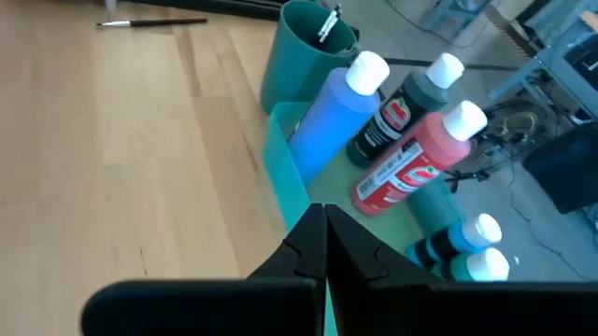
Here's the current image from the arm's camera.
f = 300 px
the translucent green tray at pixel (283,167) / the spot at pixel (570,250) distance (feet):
8.2
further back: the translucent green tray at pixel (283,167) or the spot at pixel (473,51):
spot at pixel (473,51)
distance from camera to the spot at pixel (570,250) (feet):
6.4
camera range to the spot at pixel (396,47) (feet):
8.4
